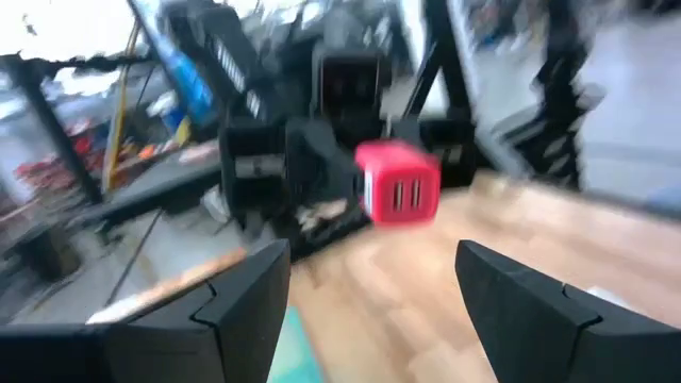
Input: What is the depth value of the spot at pixel [350, 346]? Round it.
Output: 14 inches.
Input: Compute the depth of the spot at pixel [594, 135] in camera coordinates. Round it.
Output: 96 inches.
Input: What's the z-distance of the spot at pixel [545, 202] from the camera? Round it.
Output: 19 inches.
Input: Camera-wise, the spot at pixel [410, 179] or the spot at pixel [534, 245], which is closer?
Output: The spot at pixel [410, 179].
Input: How far is the spot at pixel [16, 164] from me, looking through this camera? Round it.
Output: 141 inches.
Input: what depth is the spot at pixel [2, 138] at
Round it.
Output: 138 inches.
